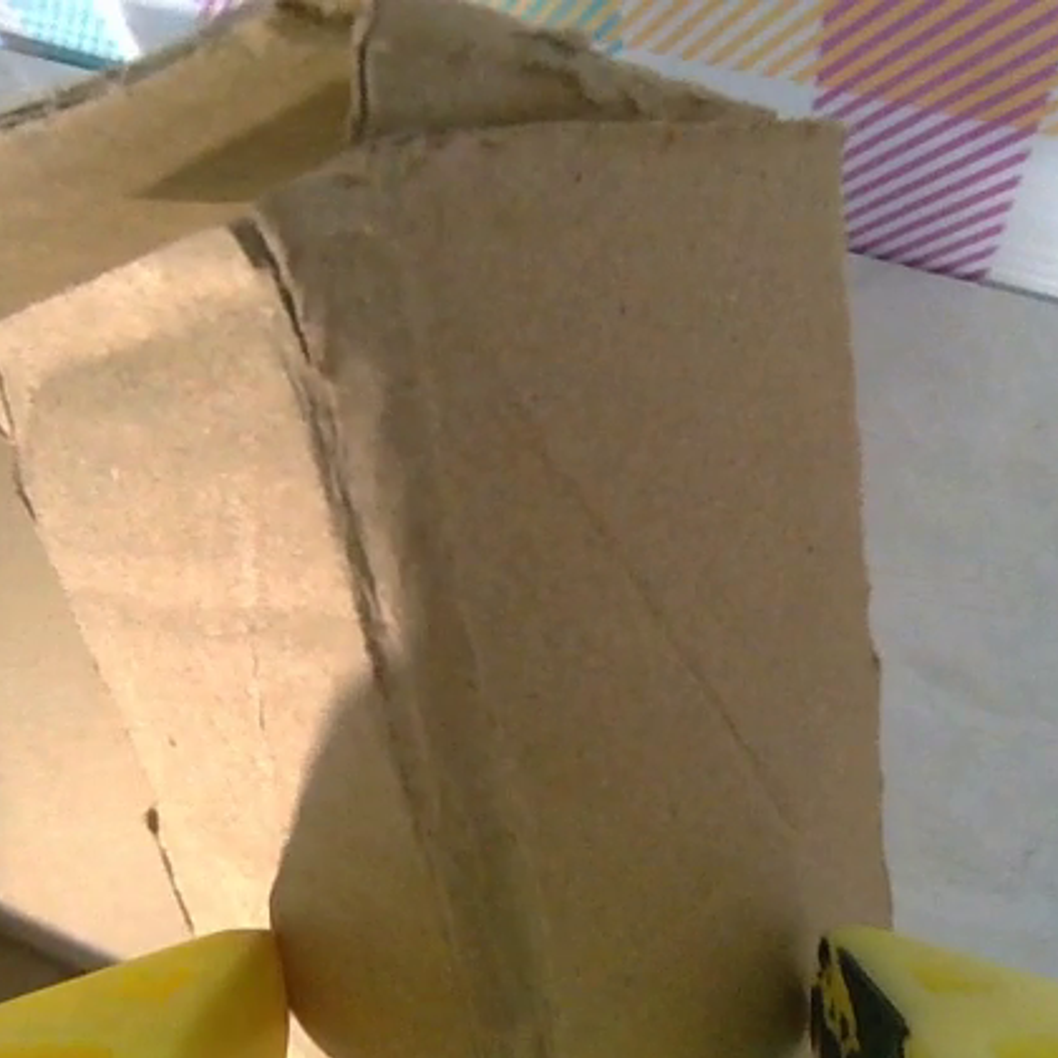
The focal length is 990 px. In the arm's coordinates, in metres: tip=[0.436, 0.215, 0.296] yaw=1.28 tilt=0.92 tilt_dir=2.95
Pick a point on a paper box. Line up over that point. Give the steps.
Paper box: at (555, 804)
Where the gripper would land: (545, 981)
Gap right in the picture ≈ 0.004 m
Gap up in the picture ≈ 0.010 m
Picture right, in the arm's axes = (cos(yaw), sin(yaw)) = (cos(1.28), sin(1.28)) = (0.287, 0.958)
Picture up, in the arm's axes = (-sin(yaw), cos(yaw)) = (-0.958, 0.287)
Move = gap right * picture right + gap up * picture up = 0.004 * (0.287, 0.958) + 0.010 * (-0.958, 0.287) = (-0.008, 0.007) m
Target = tip + move = (0.436, 0.215) + (-0.008, 0.007) = (0.428, 0.222) m
Length of the move = sqrt((-0.008)^2 + 0.007^2) = 0.011 m
Lined up already (within 0.02 m)? 0.011 < 0.02, so yes
